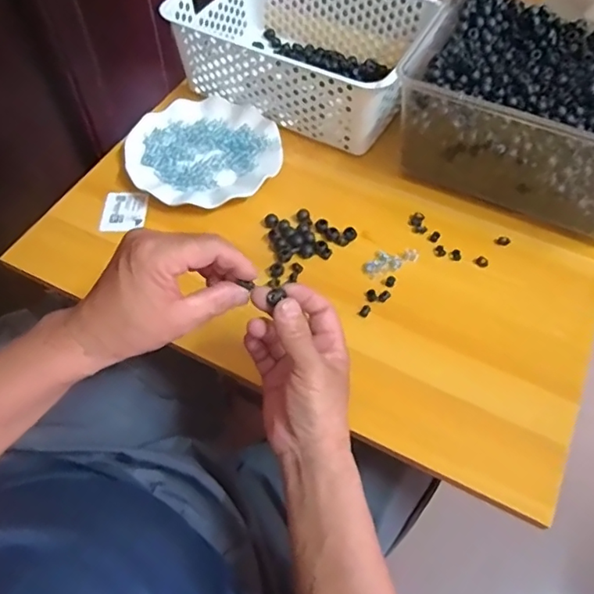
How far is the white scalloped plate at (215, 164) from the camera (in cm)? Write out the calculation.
Opposite edges: (123, 152), (283, 152)
Actual size ≈ 19.7 cm
Size in the image = 283 - 123 = 160 px
Focal length ≈ 540 px
Depth = focal length × actual size / size in the image = 540 × 19.7 / 160 = 66.5 cm
